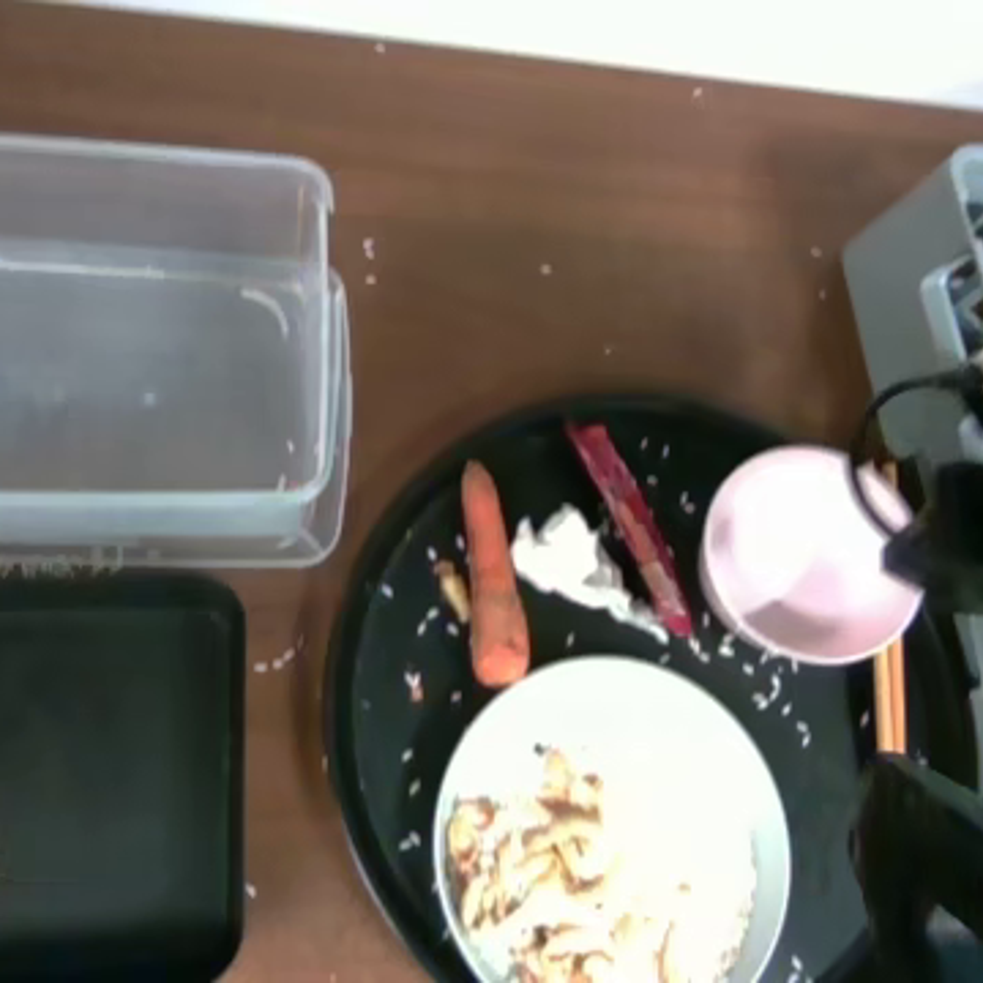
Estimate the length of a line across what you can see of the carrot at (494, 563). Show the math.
Physical size ≈ 11.6 cm
Endpoints: (489, 477), (503, 687)
Size in the image = √((503 − 489)² + (687 − 477)²) = 210 px
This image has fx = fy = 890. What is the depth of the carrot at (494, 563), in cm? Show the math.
Depth = focal length × physical size ÷ size in the image = 890 × 11.6 ÷ 210 = 49.2 cm
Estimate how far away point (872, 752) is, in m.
0.501
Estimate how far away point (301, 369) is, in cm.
52.5
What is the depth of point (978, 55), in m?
0.645
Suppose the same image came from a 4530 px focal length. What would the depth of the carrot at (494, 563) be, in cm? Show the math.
Depth = focal length × physical size ÷ size in the image = 4530 × 11.6 ÷ 210 = 250.2 cm
